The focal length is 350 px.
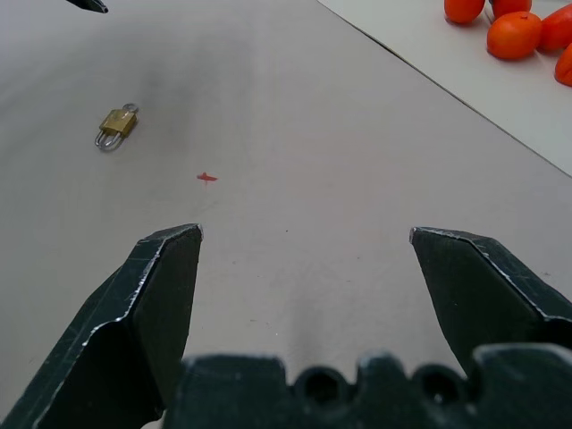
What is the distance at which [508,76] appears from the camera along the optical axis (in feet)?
0.996

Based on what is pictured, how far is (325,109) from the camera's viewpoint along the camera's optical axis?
11.58 inches

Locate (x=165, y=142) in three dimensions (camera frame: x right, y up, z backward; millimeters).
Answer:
(-95, 57, -284)

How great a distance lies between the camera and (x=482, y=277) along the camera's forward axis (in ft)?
0.232

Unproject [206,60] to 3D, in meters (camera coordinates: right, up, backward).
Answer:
(-0.074, 0.149, -0.341)

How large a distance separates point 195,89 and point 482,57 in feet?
0.864

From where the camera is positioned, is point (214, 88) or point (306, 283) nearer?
point (306, 283)

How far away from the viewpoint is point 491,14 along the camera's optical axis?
35.2 cm

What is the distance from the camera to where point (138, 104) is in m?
0.310

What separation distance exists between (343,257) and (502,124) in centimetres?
17.4

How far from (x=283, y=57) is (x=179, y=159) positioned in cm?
15.0

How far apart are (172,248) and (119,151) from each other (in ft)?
0.778

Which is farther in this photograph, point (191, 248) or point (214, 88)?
point (214, 88)

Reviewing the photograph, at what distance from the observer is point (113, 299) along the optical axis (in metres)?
0.060

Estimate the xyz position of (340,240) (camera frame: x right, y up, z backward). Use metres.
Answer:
(0.036, -0.017, -0.223)

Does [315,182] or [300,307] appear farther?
[315,182]

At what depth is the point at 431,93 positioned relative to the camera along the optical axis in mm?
299

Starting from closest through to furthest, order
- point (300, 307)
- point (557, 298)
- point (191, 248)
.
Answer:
point (557, 298) < point (191, 248) < point (300, 307)

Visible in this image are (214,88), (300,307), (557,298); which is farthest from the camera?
(214,88)

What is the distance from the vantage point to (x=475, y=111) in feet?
0.936

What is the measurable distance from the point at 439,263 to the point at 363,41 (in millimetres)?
317

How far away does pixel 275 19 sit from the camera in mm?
376

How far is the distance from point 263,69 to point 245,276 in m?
0.209
